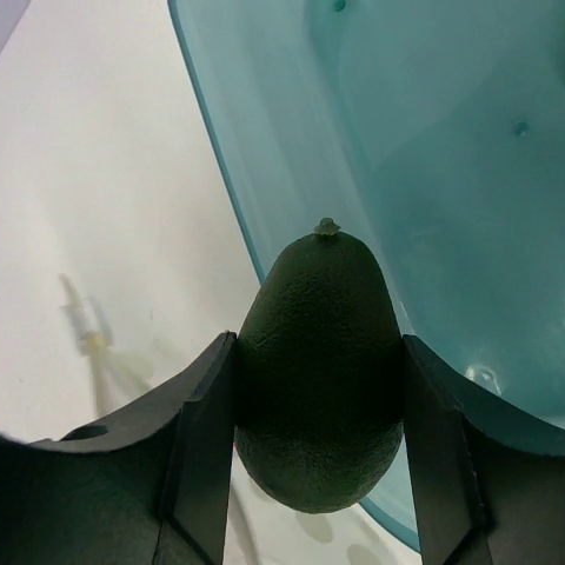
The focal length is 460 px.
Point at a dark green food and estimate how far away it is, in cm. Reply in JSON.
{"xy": [318, 346], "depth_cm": 12.0}
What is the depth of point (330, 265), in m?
0.126
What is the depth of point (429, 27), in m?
0.252
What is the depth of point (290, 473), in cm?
11.9
